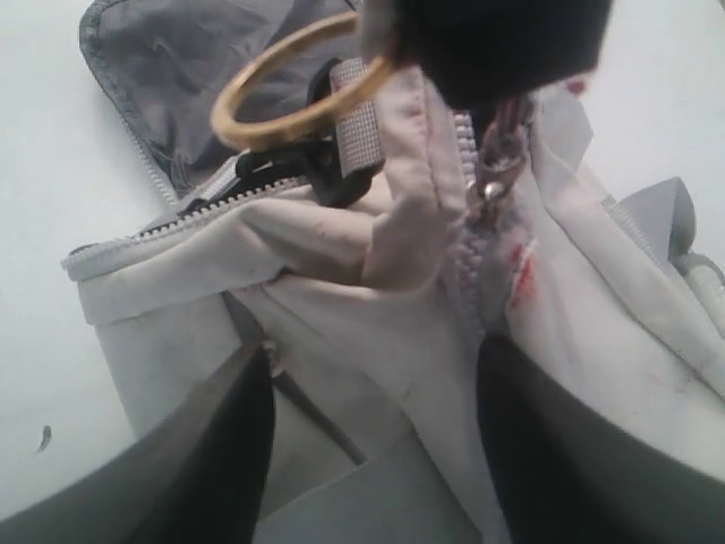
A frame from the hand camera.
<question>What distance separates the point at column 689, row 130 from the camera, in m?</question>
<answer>0.454 metres</answer>
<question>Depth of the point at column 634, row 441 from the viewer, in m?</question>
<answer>0.076 metres</answer>
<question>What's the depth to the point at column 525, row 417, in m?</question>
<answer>0.090 metres</answer>
